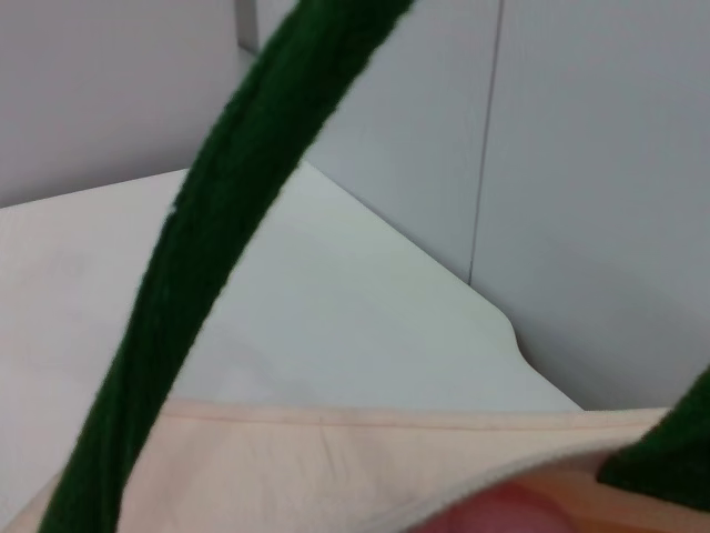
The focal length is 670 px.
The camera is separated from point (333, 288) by 51.6 cm.
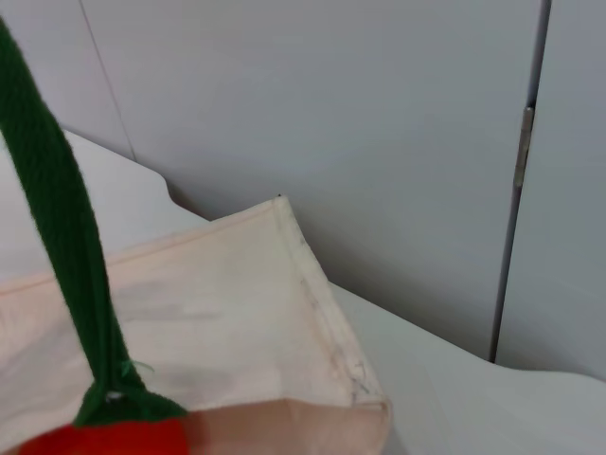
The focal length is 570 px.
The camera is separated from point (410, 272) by 39.2 cm.
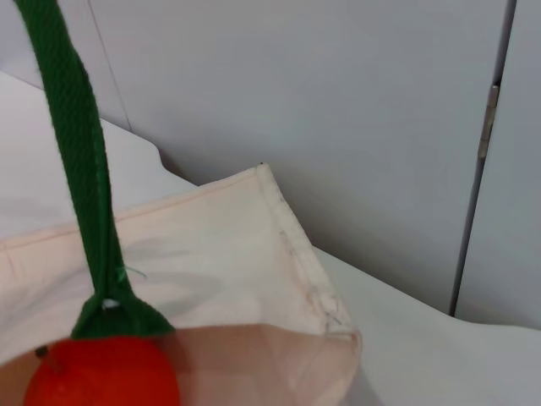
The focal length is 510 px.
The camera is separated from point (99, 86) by 56.7 cm.
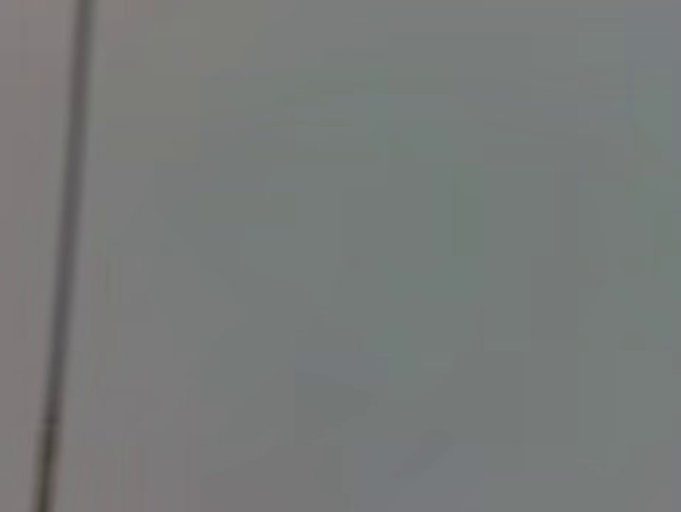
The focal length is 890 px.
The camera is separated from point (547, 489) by 32.2 cm.
